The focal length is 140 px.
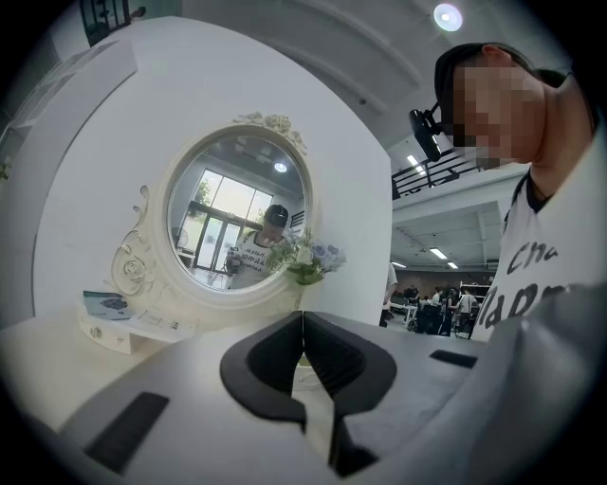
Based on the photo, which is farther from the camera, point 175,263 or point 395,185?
point 395,185

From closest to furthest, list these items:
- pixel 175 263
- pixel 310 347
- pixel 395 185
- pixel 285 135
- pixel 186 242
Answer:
1. pixel 310 347
2. pixel 175 263
3. pixel 186 242
4. pixel 285 135
5. pixel 395 185

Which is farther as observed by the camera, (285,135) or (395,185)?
(395,185)

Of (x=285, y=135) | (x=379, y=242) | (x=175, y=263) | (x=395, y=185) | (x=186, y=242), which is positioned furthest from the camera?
(x=395, y=185)

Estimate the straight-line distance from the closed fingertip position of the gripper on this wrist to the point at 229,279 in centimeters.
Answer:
36.6

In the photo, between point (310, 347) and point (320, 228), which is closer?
point (310, 347)

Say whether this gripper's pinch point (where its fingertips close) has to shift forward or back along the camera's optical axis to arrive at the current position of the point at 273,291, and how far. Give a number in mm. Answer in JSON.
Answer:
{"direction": "forward", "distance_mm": 307}

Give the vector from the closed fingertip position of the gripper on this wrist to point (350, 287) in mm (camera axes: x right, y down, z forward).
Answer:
(202, 143, 488)

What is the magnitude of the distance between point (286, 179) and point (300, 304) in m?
0.428

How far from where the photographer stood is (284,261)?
0.428 metres

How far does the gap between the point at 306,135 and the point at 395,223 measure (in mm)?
2925

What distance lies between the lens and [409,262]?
512.1cm

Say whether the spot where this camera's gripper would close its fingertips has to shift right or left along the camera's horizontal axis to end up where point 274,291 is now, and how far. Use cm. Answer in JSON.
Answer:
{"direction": "left", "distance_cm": 9.3}

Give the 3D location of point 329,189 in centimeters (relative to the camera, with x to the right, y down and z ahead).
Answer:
(11.3, -22.3, 57.5)

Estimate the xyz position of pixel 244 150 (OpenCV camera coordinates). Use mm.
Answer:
(-205, -328, 433)

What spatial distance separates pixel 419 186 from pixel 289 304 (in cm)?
322.0

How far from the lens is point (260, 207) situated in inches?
18.08

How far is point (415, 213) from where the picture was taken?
2290 mm

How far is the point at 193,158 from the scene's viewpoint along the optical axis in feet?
1.149

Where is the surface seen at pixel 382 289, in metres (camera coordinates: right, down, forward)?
(0.451, 0.263, 0.727)

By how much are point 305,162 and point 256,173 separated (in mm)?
188

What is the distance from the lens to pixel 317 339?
0.086 meters

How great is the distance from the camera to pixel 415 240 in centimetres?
337.9

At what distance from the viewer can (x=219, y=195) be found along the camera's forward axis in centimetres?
40.3

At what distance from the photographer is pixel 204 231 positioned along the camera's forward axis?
378 millimetres

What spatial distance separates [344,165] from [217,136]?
1.826 ft

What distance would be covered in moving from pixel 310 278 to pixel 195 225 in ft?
1.204
